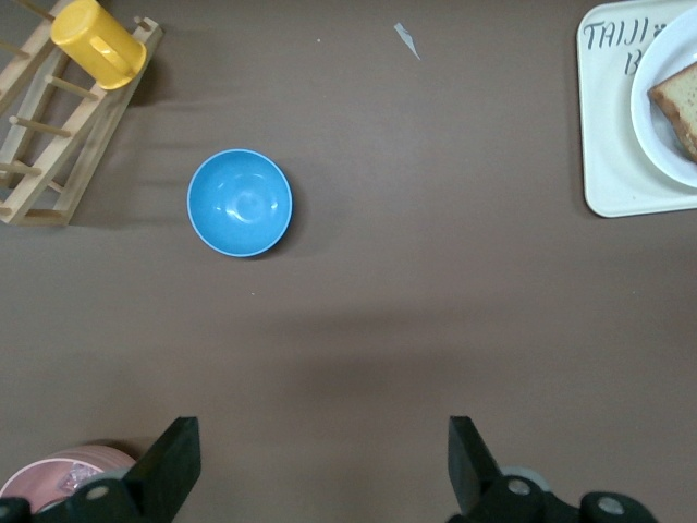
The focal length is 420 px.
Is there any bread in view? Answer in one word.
Yes
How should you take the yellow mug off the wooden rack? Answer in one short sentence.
Grip it gently by its handle or body and lift it clear of the pegs before moving it away.
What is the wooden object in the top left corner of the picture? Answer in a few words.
A wooden rack with pegs
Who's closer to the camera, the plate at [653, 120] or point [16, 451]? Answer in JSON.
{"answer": "plate at [653, 120]"}
